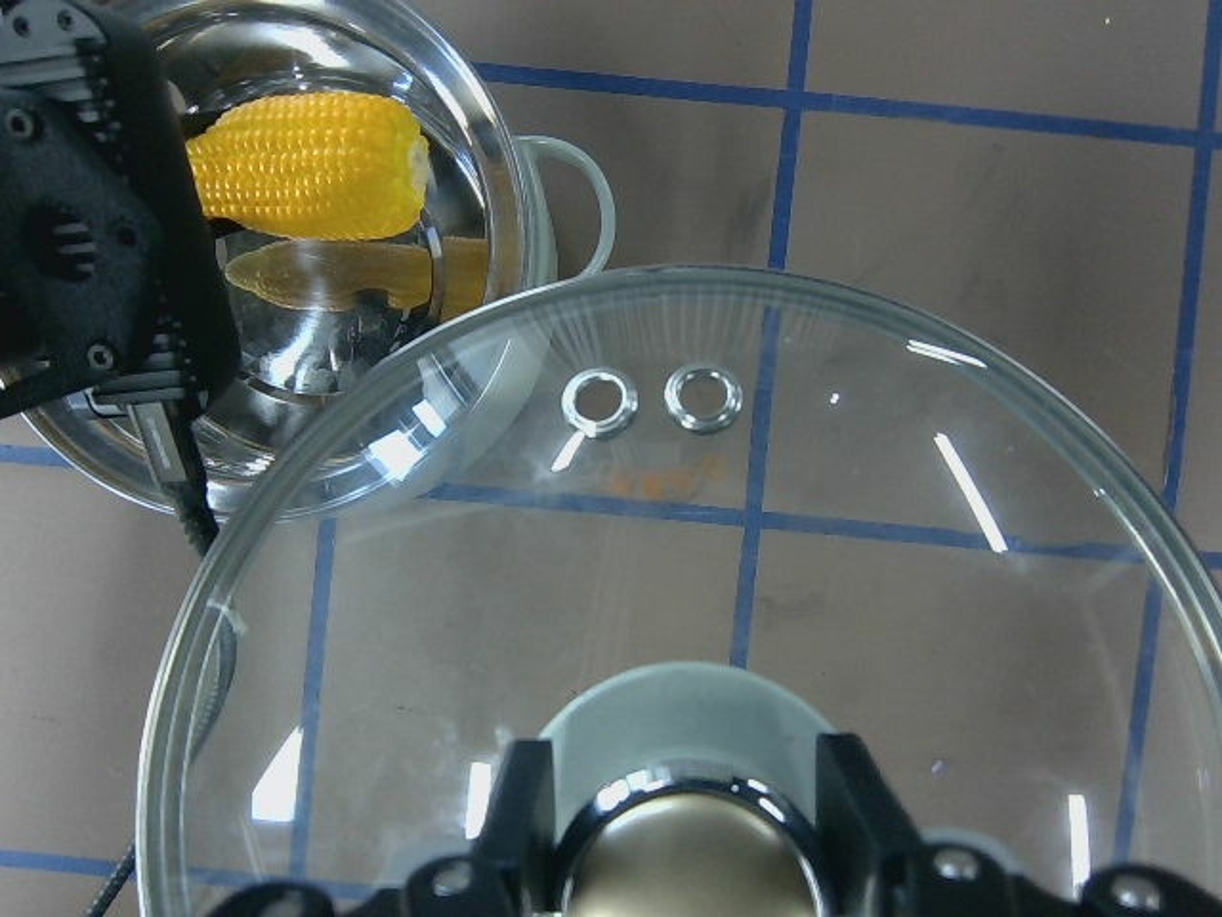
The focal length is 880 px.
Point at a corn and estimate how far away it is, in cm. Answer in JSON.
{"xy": [312, 163], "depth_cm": 31.3}
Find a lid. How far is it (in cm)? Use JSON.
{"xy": [778, 476], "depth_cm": 49.6}
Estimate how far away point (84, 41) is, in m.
0.17
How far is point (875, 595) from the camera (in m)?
0.50
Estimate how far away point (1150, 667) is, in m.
0.49
